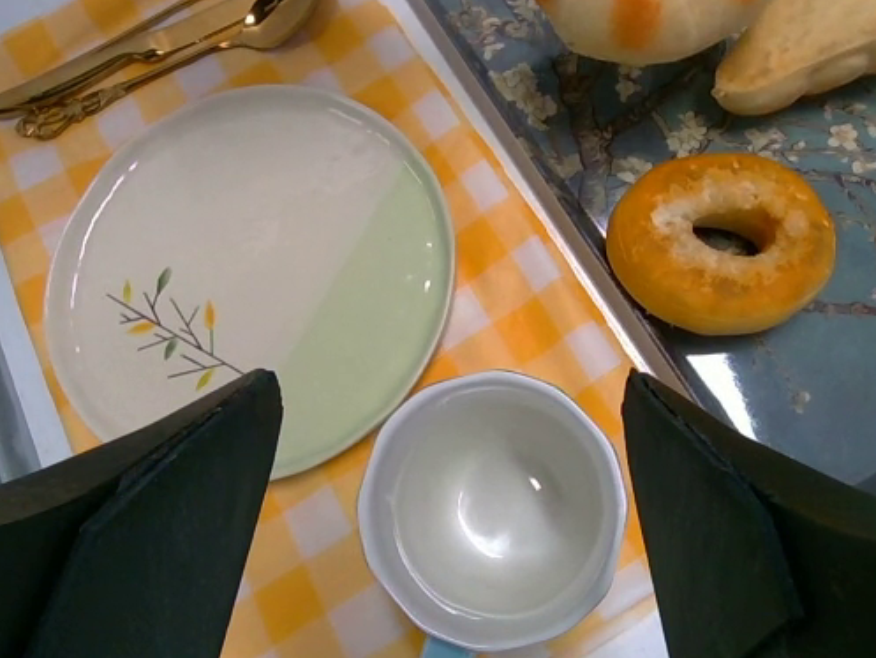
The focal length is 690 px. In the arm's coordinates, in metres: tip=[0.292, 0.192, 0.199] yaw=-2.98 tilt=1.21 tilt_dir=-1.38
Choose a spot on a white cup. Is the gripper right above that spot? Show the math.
White cup: pixel (492, 505)
Spot straight below the gripper: (481, 443)
Gap right in the picture ≈ 0.002 m
Gap up in the picture ≈ -0.020 m
Picture right, in the arm's axes = (cos(yaw), sin(yaw)) = (cos(-2.98), sin(-2.98)) = (-0.987, -0.161)
Picture up, in the arm's axes = (-sin(yaw), cos(yaw)) = (0.161, -0.987)
Move = gap right · picture right + gap up · picture up = 0.002 · (-0.987, -0.161) + (-0.020) · (0.161, -0.987) = (-0.005, 0.019) m
New position = tip + move = (0.292, 0.192) + (-0.005, 0.019) = (0.287, 0.211) m
Distance to move = √((-0.005)² + 0.019²) = 0.01965 m
Lined up (within 0.02 m)? 0.01965 < 0.02, so yes
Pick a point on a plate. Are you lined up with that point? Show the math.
Plate: pixel (270, 230)
Spot straight below the gripper: (481, 443)
Gap right in the picture ≈ -0.115 m
Gap up in the picture ≈ 0.120 m
Picture right, in the arm's axes = (cos(yaw), sin(yaw)) = (cos(-2.98), sin(-2.98)) = (-0.987, -0.161)
Picture up, in the arm's axes = (-sin(yaw), cos(yaw)) = (0.161, -0.987)
Move = gap right · picture right + gap up · picture up = -0.115 · (-0.987, -0.161) + 0.120 · (0.161, -0.987) = (0.133, -0.100) m
New position = tip + move = (0.292, 0.192) + (0.133, -0.100) = (0.425, 0.092) m
Distance to move = √(0.133² + (-0.100)²) = 0.166 m
Lined up (within 0.02 m)? 0.166 ≥ 0.02, so no
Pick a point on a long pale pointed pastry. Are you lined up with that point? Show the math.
Long pale pointed pastry: pixel (869, 2)
Spot straight below the gripper: (481, 443)
Gap right in the picture ≈ 0.172 m
Gap up in the picture ≈ 0.200 m
Picture right, in the arm's axes = (cos(yaw), sin(yaw)) = (cos(-2.98), sin(-2.98)) = (-0.987, -0.161)
Picture up, in the arm's axes = (-sin(yaw), cos(yaw)) = (0.161, -0.987)
Move = gap right · picture right + gap up · picture up = 0.172 · (-0.987, -0.161) + 0.200 · (0.161, -0.987) = (-0.138, -0.225) m
New position = tip + move = (0.292, 0.192) + (-0.138, -0.225) = (0.154, -0.033) m
Distance to move = √((-0.138)² + (-0.225)²) = 0.264 m
Lined up (within 0.02 m)? 0.264 ≥ 0.02, so no
